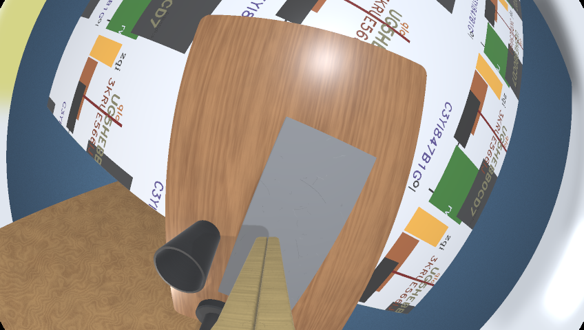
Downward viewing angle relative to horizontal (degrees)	81
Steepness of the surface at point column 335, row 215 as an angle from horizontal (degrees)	0
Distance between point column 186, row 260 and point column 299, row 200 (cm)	22
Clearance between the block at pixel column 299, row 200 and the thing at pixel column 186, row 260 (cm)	4
